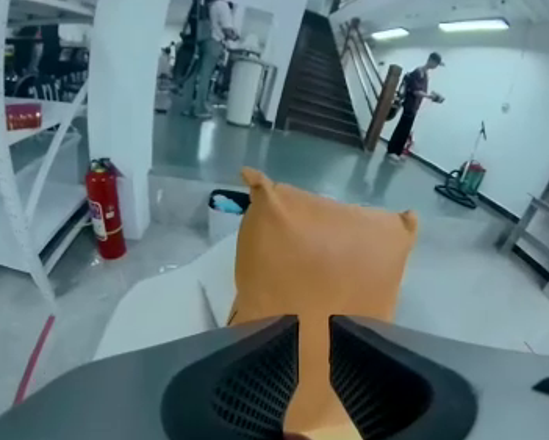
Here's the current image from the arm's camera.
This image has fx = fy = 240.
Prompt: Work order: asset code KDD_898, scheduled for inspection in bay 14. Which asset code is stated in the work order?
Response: The asset code stated in the work order is KDD_898.

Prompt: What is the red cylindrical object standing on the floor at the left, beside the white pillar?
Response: A fire extinguisher

Prompt: What's the additional depth of the spot at pixel (329, 165) compared with the spot at pixel (247, 204)? (in cm) Answer in JSON.
Response: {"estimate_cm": 76}

Prompt: Order the spot at pixel (432, 32) and the cushion at (324, 265) by distance to the camera: which is closest? Answer in JSON.
Response: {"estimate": "cushion at (324, 265)"}

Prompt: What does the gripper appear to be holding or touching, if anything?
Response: The orange cushion, apparently

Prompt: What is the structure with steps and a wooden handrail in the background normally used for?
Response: It is normally used for walking between different floor levels.

